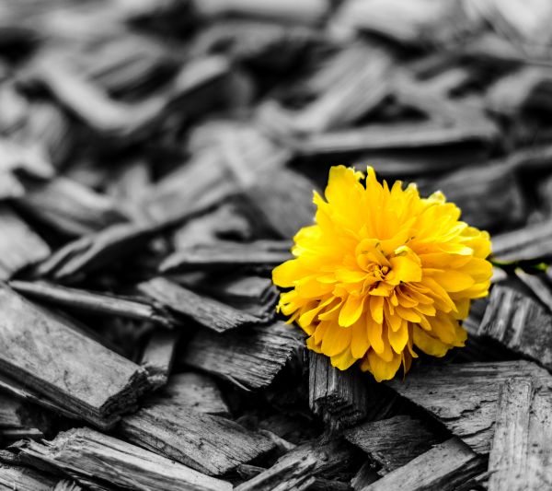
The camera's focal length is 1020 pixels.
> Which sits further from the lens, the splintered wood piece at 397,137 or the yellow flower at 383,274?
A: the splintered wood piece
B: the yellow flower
A: the splintered wood piece
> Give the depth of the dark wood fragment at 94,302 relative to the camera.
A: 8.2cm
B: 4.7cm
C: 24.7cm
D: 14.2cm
C: 24.7cm
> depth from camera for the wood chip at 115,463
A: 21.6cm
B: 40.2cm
A: 21.6cm
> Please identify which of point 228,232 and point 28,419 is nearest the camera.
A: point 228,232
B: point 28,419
B: point 28,419
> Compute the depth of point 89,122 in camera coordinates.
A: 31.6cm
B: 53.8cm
A: 31.6cm
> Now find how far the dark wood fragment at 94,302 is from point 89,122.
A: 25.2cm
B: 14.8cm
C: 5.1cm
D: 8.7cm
D: 8.7cm
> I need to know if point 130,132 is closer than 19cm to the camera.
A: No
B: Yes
A: No
